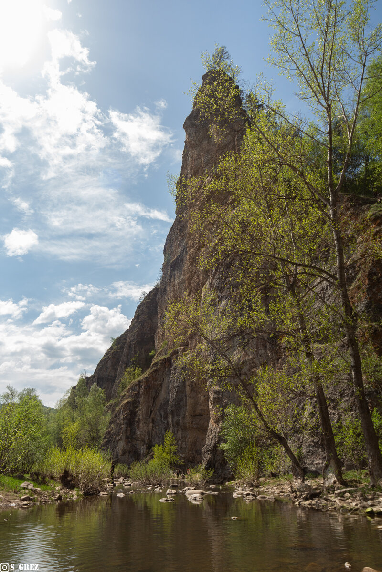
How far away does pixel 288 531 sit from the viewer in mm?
9914

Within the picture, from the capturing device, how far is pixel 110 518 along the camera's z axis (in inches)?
570

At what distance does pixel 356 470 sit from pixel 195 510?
8416 millimetres

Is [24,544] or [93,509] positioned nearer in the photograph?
[24,544]

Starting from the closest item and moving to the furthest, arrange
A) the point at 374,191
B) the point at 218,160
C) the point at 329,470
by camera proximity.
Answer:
the point at 329,470 < the point at 374,191 < the point at 218,160

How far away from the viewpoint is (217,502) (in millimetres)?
19766

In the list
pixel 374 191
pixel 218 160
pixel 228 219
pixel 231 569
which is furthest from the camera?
pixel 218 160

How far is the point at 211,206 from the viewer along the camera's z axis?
18609mm

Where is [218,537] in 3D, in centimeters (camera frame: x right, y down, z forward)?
(78, 704, 964)

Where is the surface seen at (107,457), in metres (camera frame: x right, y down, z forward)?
(-12.74, 26.26, 52.78)

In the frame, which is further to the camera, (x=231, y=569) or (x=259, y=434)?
(x=259, y=434)

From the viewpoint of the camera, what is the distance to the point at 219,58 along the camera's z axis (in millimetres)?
18047

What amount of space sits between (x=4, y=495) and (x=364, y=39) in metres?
30.8

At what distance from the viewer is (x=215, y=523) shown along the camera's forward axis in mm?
12164

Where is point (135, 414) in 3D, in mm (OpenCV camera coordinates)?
(-10388, 24119, 64438)

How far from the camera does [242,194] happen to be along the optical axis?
18.5 metres

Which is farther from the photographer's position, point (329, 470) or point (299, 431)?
point (299, 431)

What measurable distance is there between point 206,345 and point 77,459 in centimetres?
1327

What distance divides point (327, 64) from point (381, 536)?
58.4 ft

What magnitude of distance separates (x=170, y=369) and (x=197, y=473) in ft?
93.7

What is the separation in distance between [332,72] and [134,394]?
61337 mm

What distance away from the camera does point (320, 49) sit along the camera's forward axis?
15469 mm

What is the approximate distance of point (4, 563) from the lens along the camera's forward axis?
286 inches
